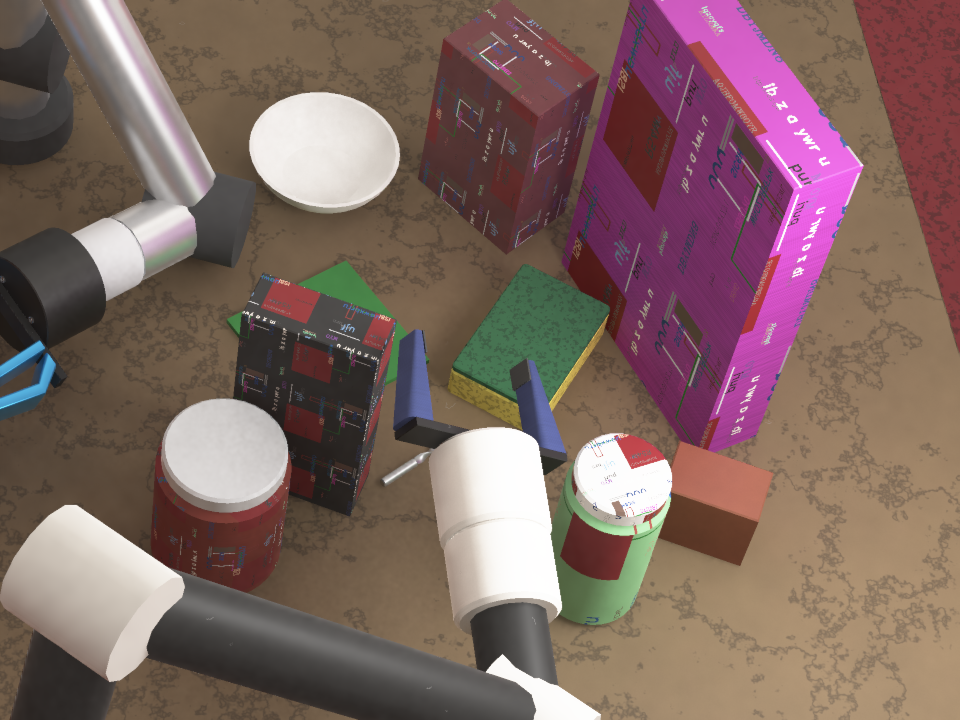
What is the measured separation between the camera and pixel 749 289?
1.650 m

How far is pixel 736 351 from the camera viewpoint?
1.698m

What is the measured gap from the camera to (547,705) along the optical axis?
4.825 feet

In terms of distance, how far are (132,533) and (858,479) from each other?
518 millimetres

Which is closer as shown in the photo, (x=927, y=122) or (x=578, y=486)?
(x=578, y=486)

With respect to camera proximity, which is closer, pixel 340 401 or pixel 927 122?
pixel 340 401

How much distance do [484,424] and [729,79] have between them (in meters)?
0.332

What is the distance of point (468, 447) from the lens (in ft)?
5.070

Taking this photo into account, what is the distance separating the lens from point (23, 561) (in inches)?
48.35

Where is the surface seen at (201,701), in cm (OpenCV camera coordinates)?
(-18.0, 22.1, 163.8)

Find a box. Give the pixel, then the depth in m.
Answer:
[316, 383], 1.628 m

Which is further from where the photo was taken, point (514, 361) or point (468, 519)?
point (514, 361)

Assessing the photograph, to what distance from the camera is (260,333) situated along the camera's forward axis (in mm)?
1606

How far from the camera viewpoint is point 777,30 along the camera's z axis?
2067 millimetres

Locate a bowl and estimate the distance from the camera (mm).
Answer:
[324, 152], 1919 mm

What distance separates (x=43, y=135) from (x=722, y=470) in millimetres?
557

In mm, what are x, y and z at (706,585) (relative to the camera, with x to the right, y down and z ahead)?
(156, 155, 1743)

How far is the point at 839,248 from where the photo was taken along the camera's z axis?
193.9 cm

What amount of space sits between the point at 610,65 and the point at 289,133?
0.908 feet
